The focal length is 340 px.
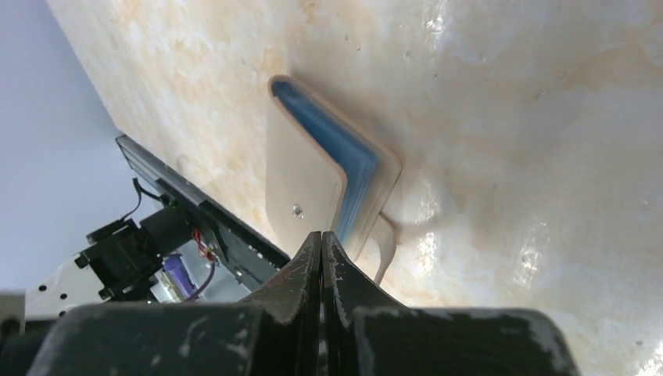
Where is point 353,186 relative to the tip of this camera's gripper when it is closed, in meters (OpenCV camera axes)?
(0.014, -0.022, 0.011)

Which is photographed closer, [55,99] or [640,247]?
[640,247]

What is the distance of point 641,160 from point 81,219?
85.2cm

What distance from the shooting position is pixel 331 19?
0.138 metres

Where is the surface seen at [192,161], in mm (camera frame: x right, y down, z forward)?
(-158, -32, 384)

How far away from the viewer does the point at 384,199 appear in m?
0.168

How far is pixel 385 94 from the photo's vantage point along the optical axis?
13.8cm

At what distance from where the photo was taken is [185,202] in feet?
1.590

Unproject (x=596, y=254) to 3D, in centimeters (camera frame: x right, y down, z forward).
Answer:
(8.6, 2.1, 10.9)

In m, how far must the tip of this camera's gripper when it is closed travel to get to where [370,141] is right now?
0.048

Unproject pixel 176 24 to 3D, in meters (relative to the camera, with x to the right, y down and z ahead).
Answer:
(-0.111, -0.118, 0.239)

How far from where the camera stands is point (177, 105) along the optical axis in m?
0.322

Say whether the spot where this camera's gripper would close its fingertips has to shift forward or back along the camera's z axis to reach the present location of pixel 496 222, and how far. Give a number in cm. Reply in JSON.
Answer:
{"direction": "back", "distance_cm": 1.9}

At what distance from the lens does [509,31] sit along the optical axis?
0.094 m

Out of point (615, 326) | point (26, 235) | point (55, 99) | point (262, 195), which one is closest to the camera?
point (615, 326)

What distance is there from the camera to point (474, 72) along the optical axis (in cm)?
10.7

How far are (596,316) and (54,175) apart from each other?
0.808 m

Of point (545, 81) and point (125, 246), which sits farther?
point (125, 246)

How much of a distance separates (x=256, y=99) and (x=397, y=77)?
11.0 centimetres

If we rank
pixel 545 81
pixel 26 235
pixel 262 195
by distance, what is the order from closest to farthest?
pixel 545 81
pixel 262 195
pixel 26 235

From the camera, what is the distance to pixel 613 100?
86 mm

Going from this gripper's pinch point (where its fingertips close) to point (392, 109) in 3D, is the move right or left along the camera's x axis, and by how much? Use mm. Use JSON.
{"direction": "right", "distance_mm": 29}

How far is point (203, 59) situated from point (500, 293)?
23.1 cm

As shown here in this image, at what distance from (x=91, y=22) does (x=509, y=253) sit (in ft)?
1.606

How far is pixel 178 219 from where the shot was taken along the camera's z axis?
489 millimetres

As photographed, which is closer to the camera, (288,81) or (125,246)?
(288,81)

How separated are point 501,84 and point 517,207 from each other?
4.5 cm
